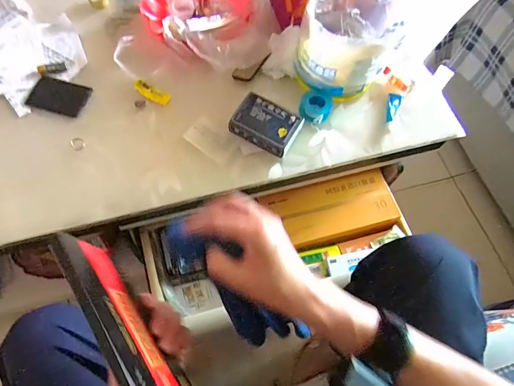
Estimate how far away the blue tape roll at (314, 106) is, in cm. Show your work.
Endpoints: (322, 91), (310, 122)
Actual span ≈ 5.5 cm
Apparent span = √((322 − 310)² + (122 − 91)²) = 33 px
Focal length ≈ 350 px
Depth = focal length × actual span ÷ apparent span = 350 × 5.5 ÷ 33 = 58.3 cm
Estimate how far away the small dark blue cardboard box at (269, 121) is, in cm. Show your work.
Endpoints: (237, 109), (294, 140)
Actual span ≈ 10.4 cm
Apparent span = √((294 − 237)² + (140 − 109)²) = 65 px
Depth = focal length × actual span ÷ apparent span = 350 × 10.4 ÷ 65 = 56.0 cm
